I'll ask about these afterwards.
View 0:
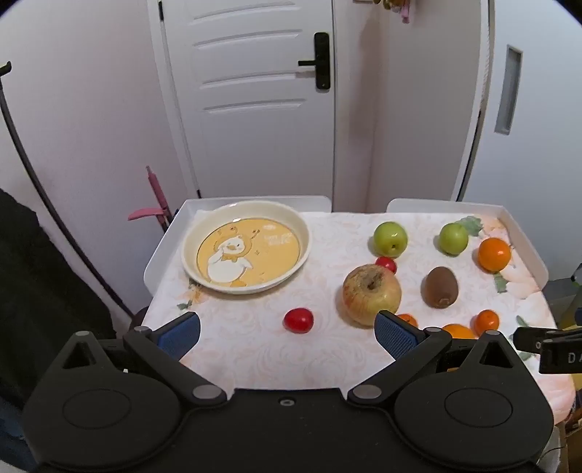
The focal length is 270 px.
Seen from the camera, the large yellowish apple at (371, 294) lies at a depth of 29.1 cm.
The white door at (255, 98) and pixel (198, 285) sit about 104.8 cm from each other.
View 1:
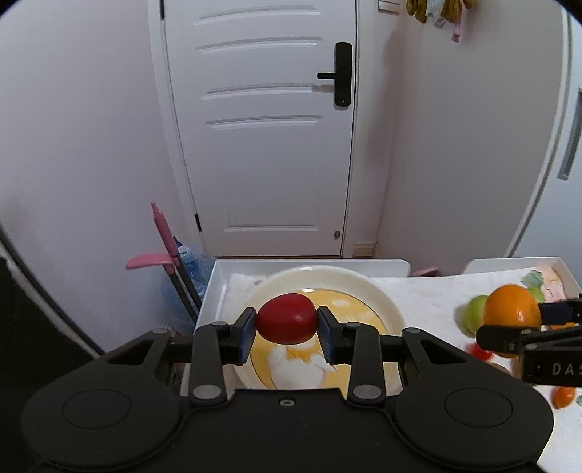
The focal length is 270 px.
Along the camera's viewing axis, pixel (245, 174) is 118.7 cm out.
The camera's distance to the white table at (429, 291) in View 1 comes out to 35.2 cm.
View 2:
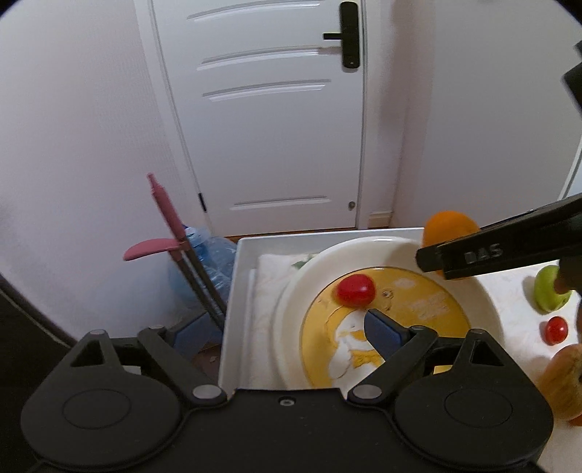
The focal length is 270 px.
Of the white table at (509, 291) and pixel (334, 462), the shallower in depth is pixel (334, 462).
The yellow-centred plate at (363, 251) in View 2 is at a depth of 26.0 cm.
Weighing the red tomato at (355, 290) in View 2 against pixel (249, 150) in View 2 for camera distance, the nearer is the red tomato at (355, 290) in View 2.
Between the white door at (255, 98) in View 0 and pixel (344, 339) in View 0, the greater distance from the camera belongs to the white door at (255, 98) in View 0.
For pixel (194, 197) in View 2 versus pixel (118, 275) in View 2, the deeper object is pixel (194, 197) in View 2.
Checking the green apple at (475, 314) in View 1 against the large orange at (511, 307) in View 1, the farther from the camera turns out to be the green apple.
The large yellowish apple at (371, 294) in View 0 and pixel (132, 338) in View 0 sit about 25.6 cm from each other.
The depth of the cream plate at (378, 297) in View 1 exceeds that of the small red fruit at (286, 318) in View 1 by 18.5 cm.
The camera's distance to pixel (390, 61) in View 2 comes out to 78.6 cm.
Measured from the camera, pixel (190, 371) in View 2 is 6.9 cm away.
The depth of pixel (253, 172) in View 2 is 116.3 cm.
